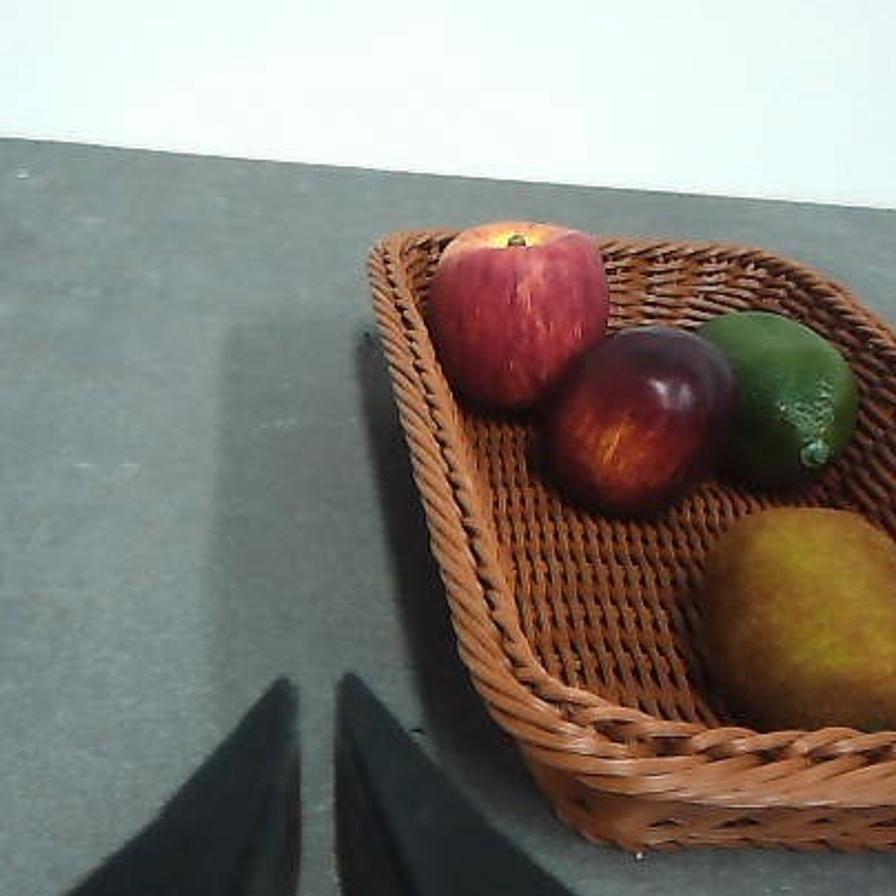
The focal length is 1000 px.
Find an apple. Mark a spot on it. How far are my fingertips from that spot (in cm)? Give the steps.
Where the fingertips would meet: pixel (326, 706), depth ≈ 12.3 cm
Apple: pixel (520, 302), depth ≈ 36.3 cm
Forward = object depth - fingertip depth = 36.3 - 12.3 = 24.0 cm
Right of the fingertips ≈ 7.2 cm
Down from the fingertips ≈ -8.8 cm
Straight-line distance = √(forward² + right² + down²) = √(24.0² + 7.2² + (-8.8)²) = 26.6 cm
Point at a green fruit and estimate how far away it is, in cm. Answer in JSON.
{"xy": [797, 391], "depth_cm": 34.3}
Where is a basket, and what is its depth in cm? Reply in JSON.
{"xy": [571, 602], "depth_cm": 30.9}
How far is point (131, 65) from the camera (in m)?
0.665
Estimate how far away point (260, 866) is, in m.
0.089
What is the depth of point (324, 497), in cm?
36.0
